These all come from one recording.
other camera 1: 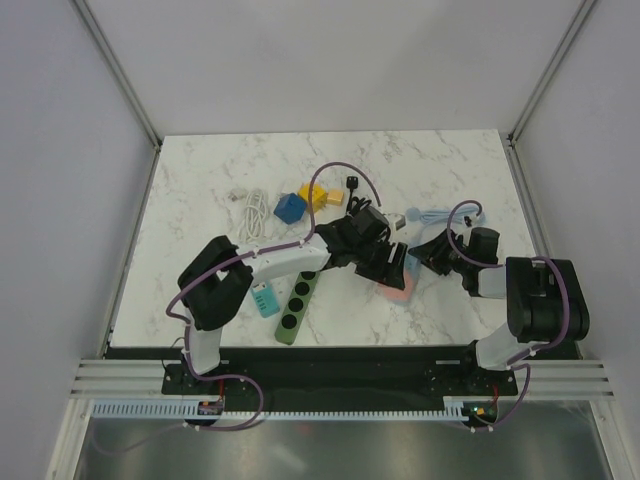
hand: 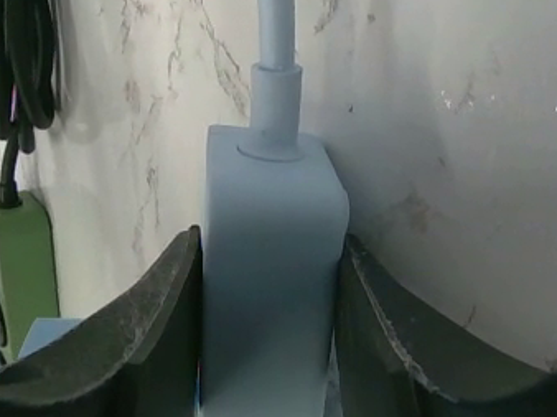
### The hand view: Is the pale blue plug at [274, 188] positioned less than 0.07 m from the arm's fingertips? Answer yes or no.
Yes

